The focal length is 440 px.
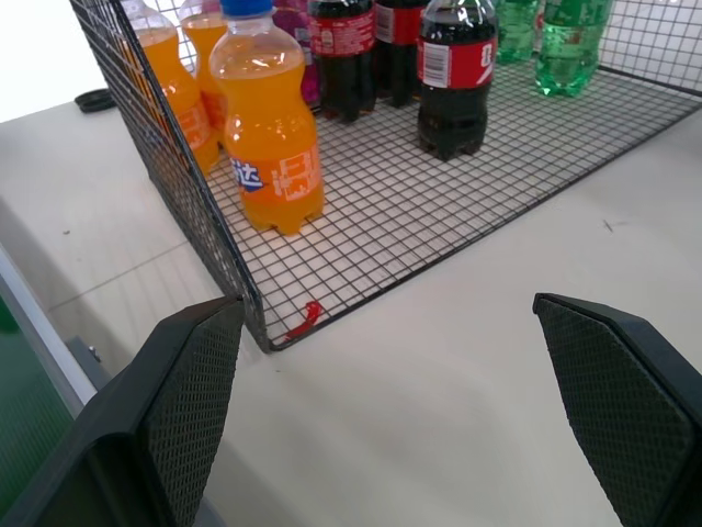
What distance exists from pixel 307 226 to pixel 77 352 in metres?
0.185

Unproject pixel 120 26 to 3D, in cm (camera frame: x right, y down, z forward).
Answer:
(-9.0, -9.3, 16.4)

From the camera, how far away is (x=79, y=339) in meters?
0.175

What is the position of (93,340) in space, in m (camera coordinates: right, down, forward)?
(-0.158, 0.045, 0.262)

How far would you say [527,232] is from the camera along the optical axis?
0.975ft

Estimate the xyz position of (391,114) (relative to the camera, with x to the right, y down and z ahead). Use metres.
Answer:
(0.040, -0.157, 0.443)

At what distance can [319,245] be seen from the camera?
30.9 centimetres

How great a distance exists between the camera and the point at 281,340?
0.249m

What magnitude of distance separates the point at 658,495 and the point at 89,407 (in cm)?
8.5

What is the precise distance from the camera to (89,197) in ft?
1.244

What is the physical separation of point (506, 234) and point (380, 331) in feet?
0.391

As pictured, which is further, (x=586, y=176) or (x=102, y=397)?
(x=586, y=176)

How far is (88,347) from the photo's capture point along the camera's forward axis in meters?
0.173

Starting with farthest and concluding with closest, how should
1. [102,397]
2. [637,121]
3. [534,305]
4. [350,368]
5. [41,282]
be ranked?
[637,121] > [41,282] > [350,368] > [534,305] > [102,397]

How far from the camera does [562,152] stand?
1.210 ft

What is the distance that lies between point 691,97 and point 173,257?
50.6 cm

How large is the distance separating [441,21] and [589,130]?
0.182m

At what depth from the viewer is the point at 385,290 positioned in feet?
0.883

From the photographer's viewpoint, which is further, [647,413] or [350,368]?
[350,368]

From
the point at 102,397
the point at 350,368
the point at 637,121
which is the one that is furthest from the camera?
the point at 637,121

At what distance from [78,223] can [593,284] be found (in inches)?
15.19

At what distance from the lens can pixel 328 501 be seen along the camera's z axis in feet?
0.602

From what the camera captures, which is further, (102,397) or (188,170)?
(188,170)
